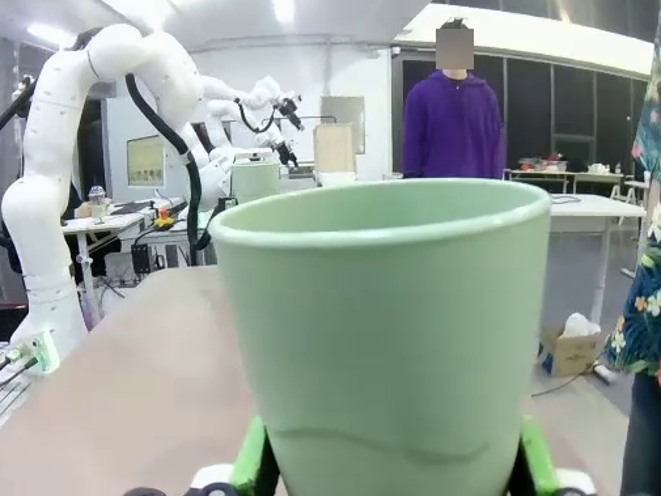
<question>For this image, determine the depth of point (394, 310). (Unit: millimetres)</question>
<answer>68 mm</answer>
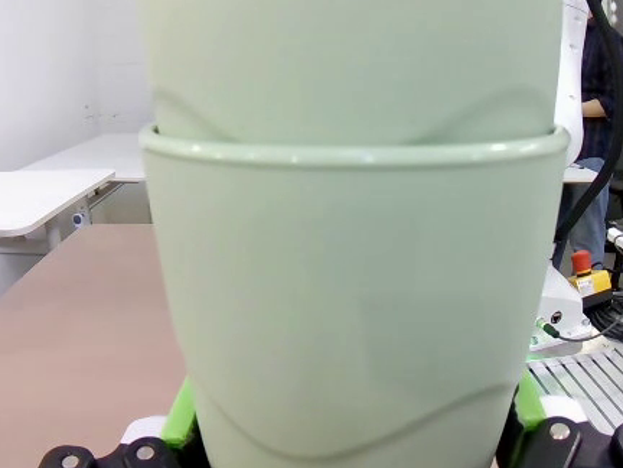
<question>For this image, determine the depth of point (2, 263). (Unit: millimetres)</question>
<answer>1992 mm</answer>
